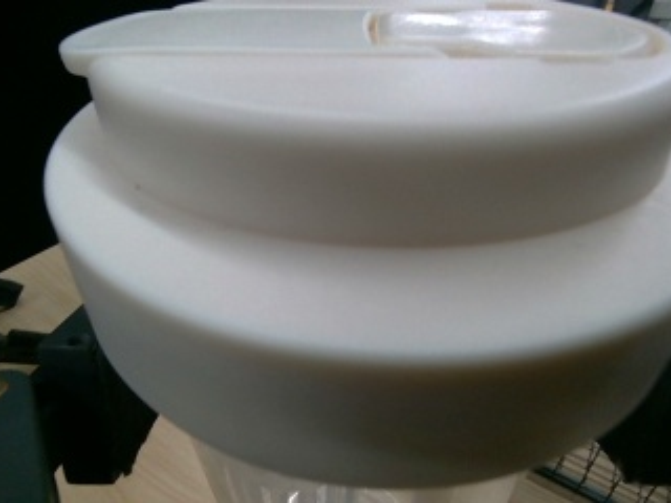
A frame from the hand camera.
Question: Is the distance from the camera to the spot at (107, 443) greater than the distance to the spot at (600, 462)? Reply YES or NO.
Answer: NO

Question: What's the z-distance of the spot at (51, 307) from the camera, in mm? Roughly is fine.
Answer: 409 millimeters

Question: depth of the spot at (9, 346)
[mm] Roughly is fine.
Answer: 335 millimeters

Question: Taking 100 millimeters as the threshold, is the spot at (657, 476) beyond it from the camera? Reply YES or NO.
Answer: NO

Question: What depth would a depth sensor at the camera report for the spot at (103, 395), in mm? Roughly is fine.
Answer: 69 millimeters

